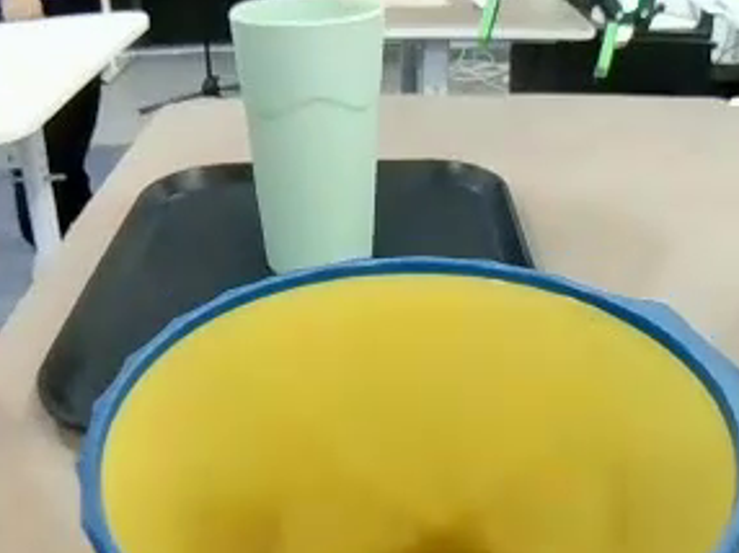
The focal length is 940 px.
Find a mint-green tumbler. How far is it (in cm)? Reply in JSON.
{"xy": [308, 50], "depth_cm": 47.8}
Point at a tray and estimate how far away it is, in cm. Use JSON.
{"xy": [189, 246], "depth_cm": 58.4}
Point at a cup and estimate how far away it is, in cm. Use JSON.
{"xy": [417, 510], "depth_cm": 14.7}
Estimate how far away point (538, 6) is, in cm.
186.9
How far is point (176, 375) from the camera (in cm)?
11.5
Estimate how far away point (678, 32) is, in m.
1.76
